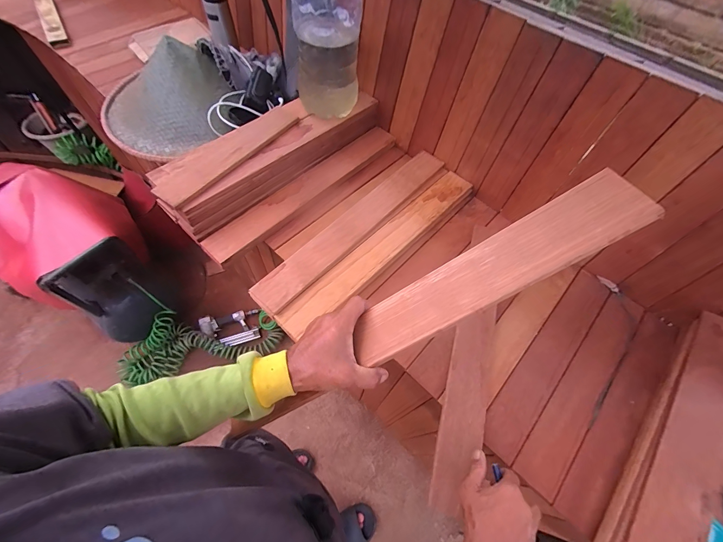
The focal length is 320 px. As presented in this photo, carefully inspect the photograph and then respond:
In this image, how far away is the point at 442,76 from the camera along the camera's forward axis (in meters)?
0.649

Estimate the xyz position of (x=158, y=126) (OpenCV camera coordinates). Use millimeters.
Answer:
(-477, -340, 754)

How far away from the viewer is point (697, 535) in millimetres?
372

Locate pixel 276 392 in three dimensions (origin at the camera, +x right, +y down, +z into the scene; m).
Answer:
(-0.090, 0.129, 0.340)

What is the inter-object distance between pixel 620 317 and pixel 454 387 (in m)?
0.364

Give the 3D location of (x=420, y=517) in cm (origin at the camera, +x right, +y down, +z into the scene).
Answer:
(20.1, 83.8, 108.6)

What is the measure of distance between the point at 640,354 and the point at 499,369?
0.873 feet

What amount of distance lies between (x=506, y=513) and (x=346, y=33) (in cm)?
76.6

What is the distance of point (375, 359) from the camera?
0.352 metres

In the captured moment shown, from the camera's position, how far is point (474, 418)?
0.494 meters

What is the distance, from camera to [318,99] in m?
0.707

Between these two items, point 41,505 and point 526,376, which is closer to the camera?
point 41,505

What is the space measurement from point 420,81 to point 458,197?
259 mm

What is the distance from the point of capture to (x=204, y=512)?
242 millimetres

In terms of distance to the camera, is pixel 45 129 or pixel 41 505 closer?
pixel 41 505

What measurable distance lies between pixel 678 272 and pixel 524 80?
42.9 centimetres

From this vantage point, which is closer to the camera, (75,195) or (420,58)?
(420,58)

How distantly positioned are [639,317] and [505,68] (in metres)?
0.528

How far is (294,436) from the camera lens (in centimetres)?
120.4

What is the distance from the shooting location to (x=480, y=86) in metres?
0.611

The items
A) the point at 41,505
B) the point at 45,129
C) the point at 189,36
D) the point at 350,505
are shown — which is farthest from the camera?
the point at 45,129

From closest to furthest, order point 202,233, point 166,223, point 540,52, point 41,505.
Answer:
point 41,505 → point 540,52 → point 202,233 → point 166,223

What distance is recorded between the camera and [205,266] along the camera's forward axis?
1.549 metres
